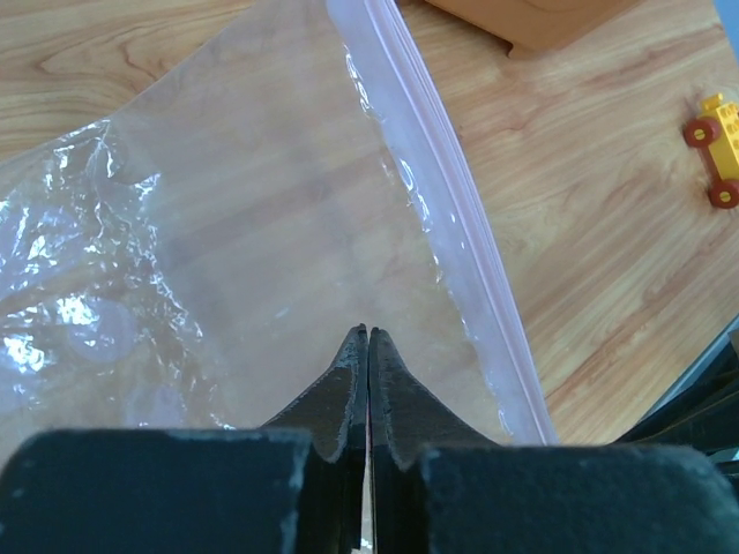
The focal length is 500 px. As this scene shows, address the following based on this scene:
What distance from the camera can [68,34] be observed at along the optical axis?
0.822ft

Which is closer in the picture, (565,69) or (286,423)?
(286,423)

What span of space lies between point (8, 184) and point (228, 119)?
0.111m

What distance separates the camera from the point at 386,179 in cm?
31.9

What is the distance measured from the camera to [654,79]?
18.28 inches

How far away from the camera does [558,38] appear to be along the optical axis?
35.0 cm

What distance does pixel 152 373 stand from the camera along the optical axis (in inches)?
9.64

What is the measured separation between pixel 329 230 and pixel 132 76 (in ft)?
0.433

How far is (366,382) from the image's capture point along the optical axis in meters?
0.104

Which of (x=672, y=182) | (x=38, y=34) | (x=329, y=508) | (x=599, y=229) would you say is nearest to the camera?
(x=329, y=508)

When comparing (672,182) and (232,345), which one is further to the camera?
(672,182)

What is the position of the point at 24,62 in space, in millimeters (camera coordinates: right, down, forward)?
(-166, -103, 240)

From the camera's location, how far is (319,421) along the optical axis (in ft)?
0.267

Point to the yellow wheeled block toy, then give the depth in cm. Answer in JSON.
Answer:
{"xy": [732, 156], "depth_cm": 46.1}

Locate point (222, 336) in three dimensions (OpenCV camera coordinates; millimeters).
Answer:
(-77, 31, 262)

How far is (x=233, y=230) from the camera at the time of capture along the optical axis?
273 millimetres

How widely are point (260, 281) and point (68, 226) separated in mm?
95

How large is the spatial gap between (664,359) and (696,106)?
0.861 ft
